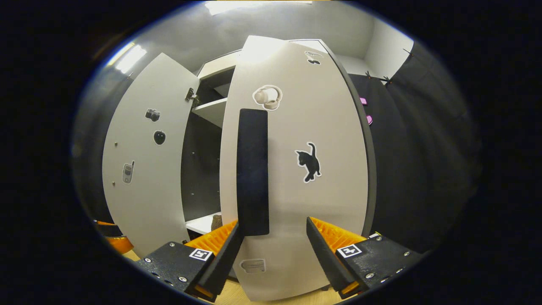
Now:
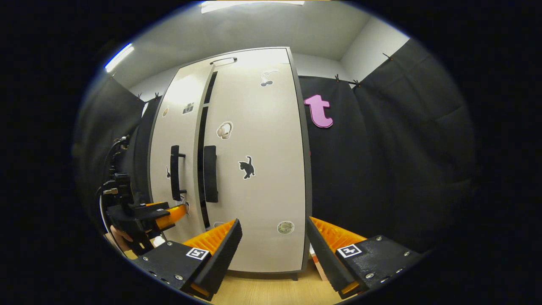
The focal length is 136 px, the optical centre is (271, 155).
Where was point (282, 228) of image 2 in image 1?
hidden
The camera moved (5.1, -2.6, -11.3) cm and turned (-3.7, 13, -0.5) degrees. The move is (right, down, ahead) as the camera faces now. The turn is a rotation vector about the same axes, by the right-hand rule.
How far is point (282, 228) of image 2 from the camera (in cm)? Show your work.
Match in image 1: hidden, so can't triangulate
Estimated depth: about 31.1 cm
